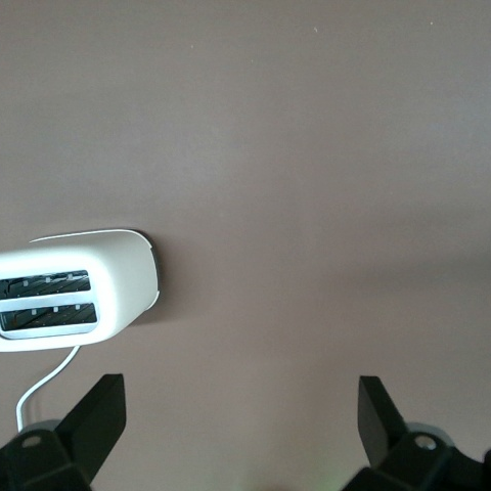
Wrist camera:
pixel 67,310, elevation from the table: 12 centimeters
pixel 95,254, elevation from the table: 15 centimeters
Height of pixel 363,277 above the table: 0 centimeters
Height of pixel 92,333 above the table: 16 centimeters
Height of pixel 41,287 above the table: 12 centimeters
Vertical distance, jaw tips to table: 47 centimeters
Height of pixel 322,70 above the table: 0 centimeters
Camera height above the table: 62 centimeters
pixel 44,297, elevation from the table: 15 centimeters
